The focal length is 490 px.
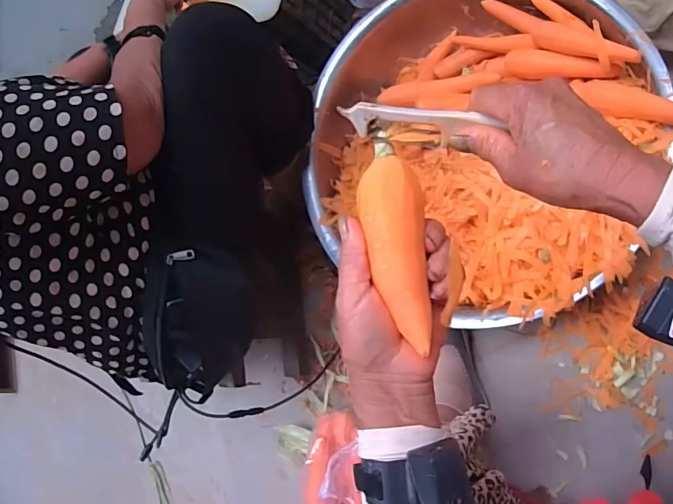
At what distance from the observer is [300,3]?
0.826 m

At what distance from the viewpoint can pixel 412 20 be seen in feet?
2.575

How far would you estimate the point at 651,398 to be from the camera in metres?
0.587

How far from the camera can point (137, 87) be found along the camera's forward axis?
528mm

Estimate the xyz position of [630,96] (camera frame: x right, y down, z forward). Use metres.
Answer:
(0.361, -0.208, 0.516)

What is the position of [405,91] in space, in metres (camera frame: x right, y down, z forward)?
(0.104, -0.262, 0.763)

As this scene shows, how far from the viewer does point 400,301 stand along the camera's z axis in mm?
312

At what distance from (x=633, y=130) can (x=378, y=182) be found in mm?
413

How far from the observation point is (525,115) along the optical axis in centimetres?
25.6

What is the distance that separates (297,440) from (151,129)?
24.90 inches

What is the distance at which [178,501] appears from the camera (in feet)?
3.737

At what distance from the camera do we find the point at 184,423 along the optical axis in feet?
3.554

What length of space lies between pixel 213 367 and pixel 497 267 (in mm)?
404

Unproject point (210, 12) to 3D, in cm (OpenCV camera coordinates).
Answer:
(-17.8, -31.2, 57.4)

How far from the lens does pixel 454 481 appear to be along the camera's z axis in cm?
26.9
